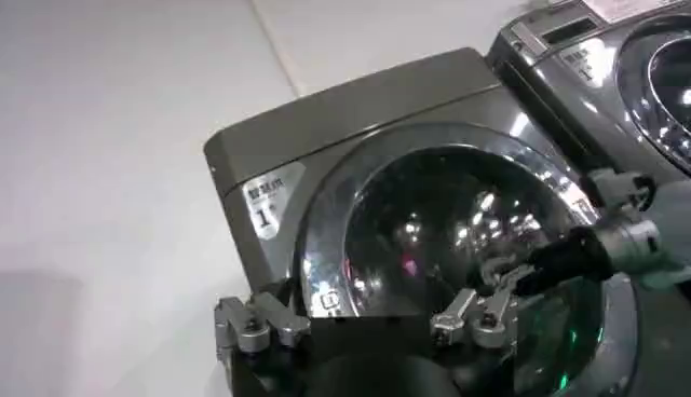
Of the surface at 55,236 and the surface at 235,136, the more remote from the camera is the surface at 55,236.
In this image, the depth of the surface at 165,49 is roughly 165.2 centimeters.
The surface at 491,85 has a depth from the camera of 78.6 centimeters.
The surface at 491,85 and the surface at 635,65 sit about 36.6 centimeters from each other.
